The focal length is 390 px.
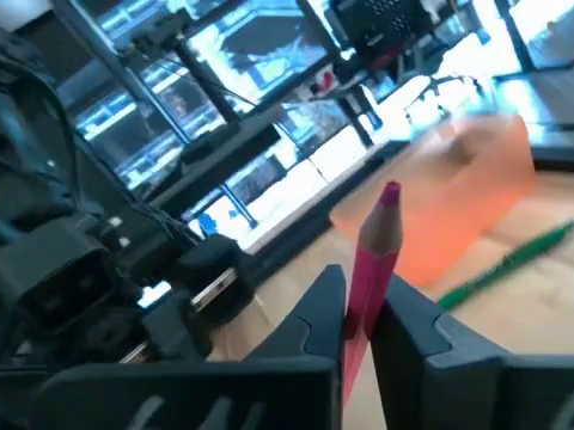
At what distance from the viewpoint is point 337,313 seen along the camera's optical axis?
74mm

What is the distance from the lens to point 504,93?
2.772 m

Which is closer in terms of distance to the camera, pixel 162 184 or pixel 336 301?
pixel 336 301

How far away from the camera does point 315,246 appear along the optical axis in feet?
1.762

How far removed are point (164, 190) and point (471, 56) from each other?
10.896 feet

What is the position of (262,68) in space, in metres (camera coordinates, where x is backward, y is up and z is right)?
(-3.497, 1.310, -0.210)

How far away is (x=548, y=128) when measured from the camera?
2.041 metres

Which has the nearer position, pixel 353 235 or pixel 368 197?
pixel 353 235

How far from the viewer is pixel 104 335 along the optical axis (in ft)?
0.705

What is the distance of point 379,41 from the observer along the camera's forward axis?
2.154m

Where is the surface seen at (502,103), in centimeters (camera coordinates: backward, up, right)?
(-265.7, 80.8, 156.0)

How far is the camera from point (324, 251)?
0.506 meters

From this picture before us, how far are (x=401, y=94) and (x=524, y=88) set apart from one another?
1066 mm

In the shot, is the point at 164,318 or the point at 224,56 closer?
the point at 164,318

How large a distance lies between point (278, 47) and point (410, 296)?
365.7 centimetres

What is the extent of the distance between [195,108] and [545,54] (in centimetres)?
287.6

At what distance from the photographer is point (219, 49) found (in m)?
3.514

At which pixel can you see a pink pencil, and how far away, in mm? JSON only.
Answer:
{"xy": [368, 258], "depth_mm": 68}
